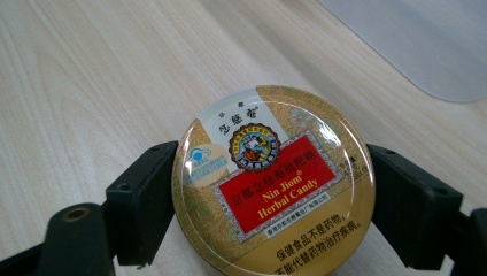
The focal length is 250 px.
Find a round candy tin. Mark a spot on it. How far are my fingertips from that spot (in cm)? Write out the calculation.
Where the fingertips would meet: at (262, 152), depth ≈ 11.2 cm
Round candy tin: at (275, 188), depth ≈ 7.2 cm
Forward = object depth - fingertip depth = 7.2 - 11.2 = -4.0 cm
Right of the fingertips ≈ 0.0 cm
Down from the fingertips ≈ 0.8 cm
Straight-line distance = sqrt(forward^2 + right^2 + down^2) = sqrt((-4.0)^2 + 0.0^2 + 0.8^2) = 4.1 cm
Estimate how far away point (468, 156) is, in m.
0.129
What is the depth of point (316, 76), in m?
0.146
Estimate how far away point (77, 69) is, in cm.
15.1
